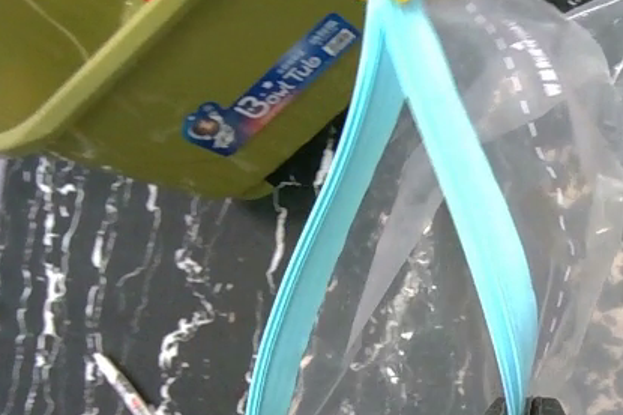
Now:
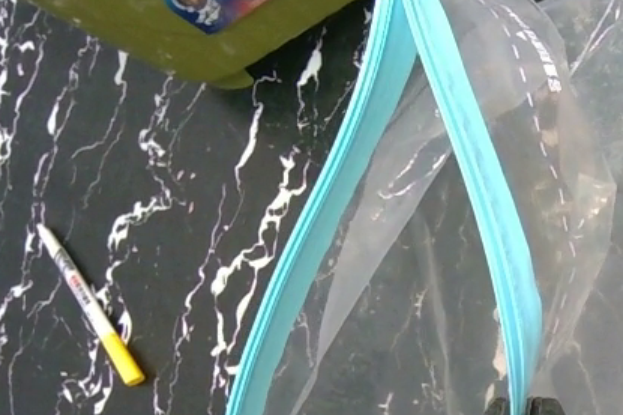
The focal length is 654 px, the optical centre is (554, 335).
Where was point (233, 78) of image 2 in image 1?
[255, 189]
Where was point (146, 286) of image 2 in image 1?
[200, 398]
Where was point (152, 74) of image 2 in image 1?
[181, 197]
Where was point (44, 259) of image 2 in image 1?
[104, 386]
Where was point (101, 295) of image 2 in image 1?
[159, 413]
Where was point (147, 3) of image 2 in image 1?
[169, 132]
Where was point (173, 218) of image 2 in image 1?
[217, 330]
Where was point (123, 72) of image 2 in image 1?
[155, 199]
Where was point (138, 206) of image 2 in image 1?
[183, 323]
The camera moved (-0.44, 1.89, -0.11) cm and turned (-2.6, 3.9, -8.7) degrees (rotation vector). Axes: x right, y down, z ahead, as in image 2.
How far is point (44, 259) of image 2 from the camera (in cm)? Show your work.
Same point in image 1: (104, 386)
Lens distortion: too large to triangulate
Estimated depth ≈ 50.3 cm
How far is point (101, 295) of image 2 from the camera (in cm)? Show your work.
Same point in image 1: (159, 413)
Lens distortion: too large to triangulate
Estimated depth ≈ 48.3 cm
